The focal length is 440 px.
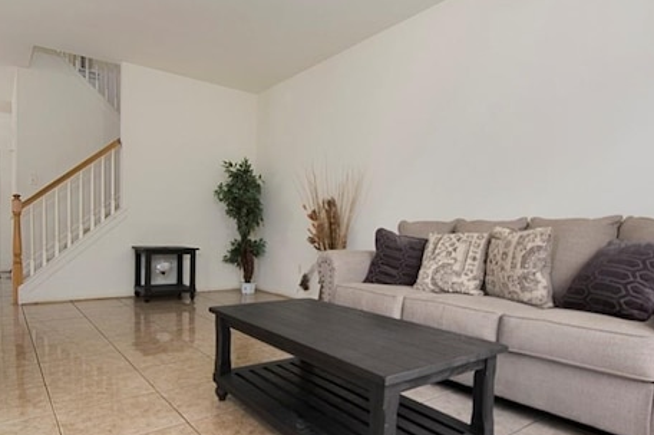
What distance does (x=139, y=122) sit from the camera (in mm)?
5103

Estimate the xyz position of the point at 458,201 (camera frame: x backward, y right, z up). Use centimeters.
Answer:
(-340, 100, 13)

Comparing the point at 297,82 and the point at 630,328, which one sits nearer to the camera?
the point at 630,328

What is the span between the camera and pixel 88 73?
19.2 ft

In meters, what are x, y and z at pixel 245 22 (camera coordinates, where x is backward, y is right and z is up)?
(-3.78, -0.74, 1.77)

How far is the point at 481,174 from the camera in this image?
10.7 feet

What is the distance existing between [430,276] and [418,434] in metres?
1.23

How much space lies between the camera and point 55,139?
5.68 m

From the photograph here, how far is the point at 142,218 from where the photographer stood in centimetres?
520

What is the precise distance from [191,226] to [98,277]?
4.04 ft

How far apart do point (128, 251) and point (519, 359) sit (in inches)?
173

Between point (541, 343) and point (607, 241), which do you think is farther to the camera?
point (607, 241)

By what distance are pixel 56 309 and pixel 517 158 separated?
4412mm

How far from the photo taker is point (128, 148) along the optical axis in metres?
5.05

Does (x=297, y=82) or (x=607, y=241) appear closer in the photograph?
(x=607, y=241)

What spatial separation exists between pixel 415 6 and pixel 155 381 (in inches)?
132

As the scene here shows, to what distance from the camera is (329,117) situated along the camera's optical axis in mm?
4657

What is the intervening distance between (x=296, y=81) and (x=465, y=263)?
332cm

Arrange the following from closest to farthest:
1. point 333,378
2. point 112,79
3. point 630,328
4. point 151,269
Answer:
point 630,328 → point 333,378 → point 151,269 → point 112,79

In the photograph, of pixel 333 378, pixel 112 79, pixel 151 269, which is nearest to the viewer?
pixel 333 378

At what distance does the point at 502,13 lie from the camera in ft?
10.2

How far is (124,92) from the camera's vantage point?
4992 mm

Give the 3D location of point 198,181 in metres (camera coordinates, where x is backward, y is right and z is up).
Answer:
(-5.59, -1.69, 0.48)
